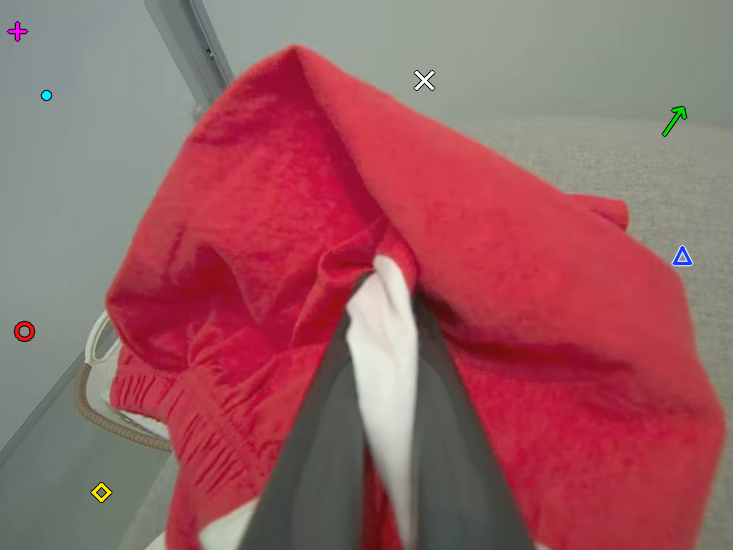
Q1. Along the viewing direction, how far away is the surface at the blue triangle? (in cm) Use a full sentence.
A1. Relative to the camera, the surface at the blue triangle sits at a depth of 19.2 cm.

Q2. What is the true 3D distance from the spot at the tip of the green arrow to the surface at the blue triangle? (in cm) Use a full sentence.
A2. The spot at the tip of the green arrow and the surface at the blue triangle are 40.2 cm apart.

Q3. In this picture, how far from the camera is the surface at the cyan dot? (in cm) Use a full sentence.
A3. The camera sees the surface at the cyan dot at a depth of 50.1 cm.

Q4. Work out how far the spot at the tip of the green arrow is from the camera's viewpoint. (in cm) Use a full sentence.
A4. The distance from the camera to the spot at the tip of the green arrow is 44.7 cm.

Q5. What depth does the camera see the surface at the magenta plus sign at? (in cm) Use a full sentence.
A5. Along the camera's viewing axis, the surface at the magenta plus sign is 45.2 cm out.

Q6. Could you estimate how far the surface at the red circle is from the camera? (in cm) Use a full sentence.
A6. Measured from the camera, the surface at the red circle is 55.9 cm away.

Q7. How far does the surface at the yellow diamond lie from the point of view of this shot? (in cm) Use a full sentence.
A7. The range from the camera to the surface at the yellow diamond is 54.7 cm.

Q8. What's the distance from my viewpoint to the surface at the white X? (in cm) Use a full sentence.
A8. The surface at the white X sits 55.6 cm from the camera.

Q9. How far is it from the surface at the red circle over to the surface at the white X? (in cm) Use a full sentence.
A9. The surface at the white X lies at a distance from the surface at the red circle of about 72.0 cm.

